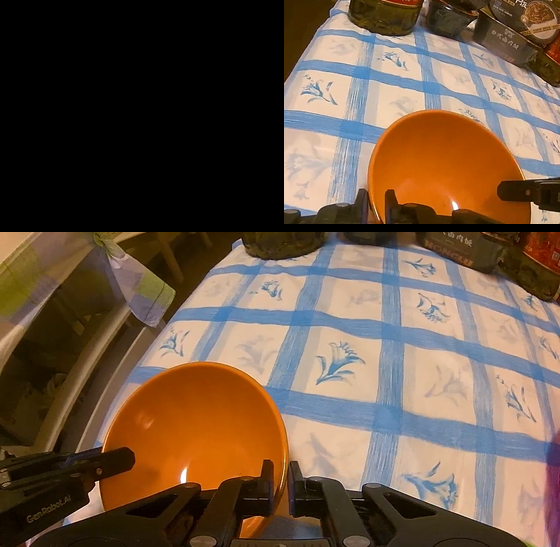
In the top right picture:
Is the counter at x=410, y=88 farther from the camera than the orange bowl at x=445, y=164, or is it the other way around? The counter.
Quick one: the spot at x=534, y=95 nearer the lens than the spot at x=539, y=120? No.
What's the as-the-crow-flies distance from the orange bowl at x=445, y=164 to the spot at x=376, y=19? Around 34.1 cm.
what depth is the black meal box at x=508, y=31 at Around 55.2 cm.
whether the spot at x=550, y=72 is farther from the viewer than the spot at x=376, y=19 Yes.
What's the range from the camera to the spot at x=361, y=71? Around 35.0 cm.
